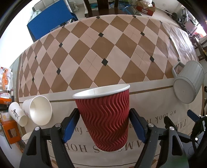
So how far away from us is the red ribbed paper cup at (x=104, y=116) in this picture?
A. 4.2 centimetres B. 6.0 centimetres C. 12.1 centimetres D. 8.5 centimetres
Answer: D
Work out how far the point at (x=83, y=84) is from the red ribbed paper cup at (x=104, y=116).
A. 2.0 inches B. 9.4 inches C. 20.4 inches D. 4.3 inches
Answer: D
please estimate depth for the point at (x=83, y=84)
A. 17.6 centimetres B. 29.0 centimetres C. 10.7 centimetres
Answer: A
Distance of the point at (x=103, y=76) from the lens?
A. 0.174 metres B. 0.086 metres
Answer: A
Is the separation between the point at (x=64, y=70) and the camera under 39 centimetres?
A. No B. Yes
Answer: B
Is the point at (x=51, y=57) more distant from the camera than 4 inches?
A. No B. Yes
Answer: B
